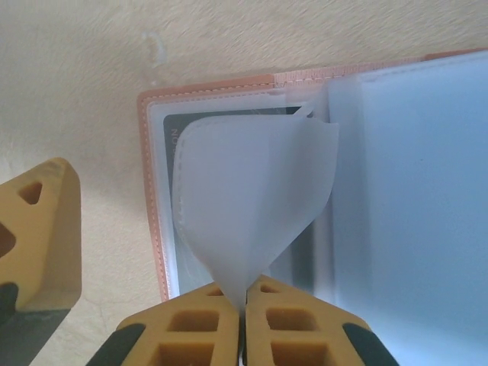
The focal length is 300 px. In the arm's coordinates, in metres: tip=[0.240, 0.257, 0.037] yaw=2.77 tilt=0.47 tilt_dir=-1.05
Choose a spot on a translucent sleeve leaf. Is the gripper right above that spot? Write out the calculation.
Translucent sleeve leaf: pixel (252, 190)
Where the gripper would land: (270, 255)
Offset right in the picture ≈ 0.006 m, ignoring height (the point only appears left of the landing spot because of the viewpoint)
Offset up in the picture ≈ 0.034 m
Picture right, in the arm's axes = (cos(yaw), sin(yaw)) = (cos(2.77), sin(2.77)) = (-0.932, 0.363)
Picture up, in the arm's axes = (-sin(yaw), cos(yaw)) = (-0.363, -0.932)
Move = offset right · picture right + offset up · picture up = 0.006 · (-0.932, 0.363) + 0.034 · (-0.363, -0.932) = (-0.018, -0.030) m
Target = tip + move = (0.240, 0.257) + (-0.018, -0.030) = (0.222, 0.227) m
Distance to move = √((-0.018)² + (-0.030)²) = 0.035 m
Lined up (within 0.02 m)? 0.035 ≥ 0.02, so no
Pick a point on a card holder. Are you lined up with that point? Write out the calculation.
Card holder: pixel (154, 190)
Where the gripper would land: (270, 255)
Offset right in the picture ≈ -0.053 m
Offset up in the picture ≈ 0.023 m
Picture right, in the arm's axes = (cos(yaw), sin(yaw)) = (cos(2.77), sin(2.77)) = (-0.932, 0.363)
Picture up, in the arm's axes = (-sin(yaw), cos(yaw)) = (-0.363, -0.932)
Move = offset right · picture right + offset up · picture up = -0.053 · (-0.932, 0.363) + 0.023 · (-0.363, -0.932) = (0.041, -0.041) m
Target = tip + move = (0.240, 0.257) + (0.041, -0.041) = (0.281, 0.216) m
Distance to move = √(0.041² + (-0.041)²) = 0.058 m
Lined up (within 0.02 m)? 0.058 ≥ 0.02, so no
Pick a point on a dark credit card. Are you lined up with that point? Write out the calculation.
Dark credit card: pixel (176, 125)
Where the gripper would land: (270, 255)
Offset right in the picture ≈ -0.040 m
Offset up in the picture ≈ 0.051 m
Picture right, in the arm's axes = (cos(yaw), sin(yaw)) = (cos(2.77), sin(2.77)) = (-0.932, 0.363)
Picture up, in the arm's axes = (-sin(yaw), cos(yaw)) = (-0.363, -0.932)
Move = offset right · picture right + offset up · picture up = -0.040 · (-0.932, 0.363) + 0.051 · (-0.363, -0.932) = (0.019, -0.062) m
Target = tip + move = (0.240, 0.257) + (0.019, -0.062) = (0.259, 0.195) m
Distance to move = √(0.019² + (-0.062)²) = 0.065 m
Lined up (within 0.02 m)? 0.065 ≥ 0.02, so no
